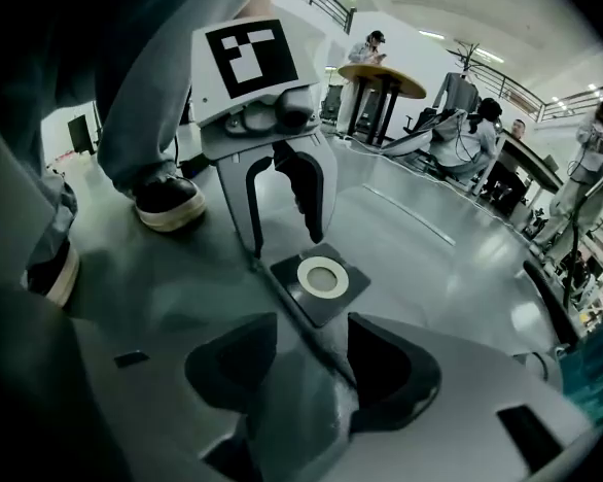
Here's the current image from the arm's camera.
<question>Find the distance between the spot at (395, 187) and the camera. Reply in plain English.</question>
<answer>Depth: 48.2 centimetres.</answer>
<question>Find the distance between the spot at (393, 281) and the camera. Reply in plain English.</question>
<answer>Depth: 19.5 centimetres.</answer>
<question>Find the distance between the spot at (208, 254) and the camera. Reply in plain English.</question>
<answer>Depth: 19.0 centimetres.</answer>
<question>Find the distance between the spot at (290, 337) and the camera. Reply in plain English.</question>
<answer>Depth: 13.7 centimetres.</answer>
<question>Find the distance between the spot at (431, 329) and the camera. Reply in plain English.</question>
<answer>Depth: 14.7 centimetres.</answer>
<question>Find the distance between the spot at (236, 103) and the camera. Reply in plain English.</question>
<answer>Depth: 8.8 centimetres.</answer>
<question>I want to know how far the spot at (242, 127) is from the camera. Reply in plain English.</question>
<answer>Looks like 10.3 centimetres.</answer>
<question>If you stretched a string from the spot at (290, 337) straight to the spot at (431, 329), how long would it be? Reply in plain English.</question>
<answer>17.7 centimetres</answer>
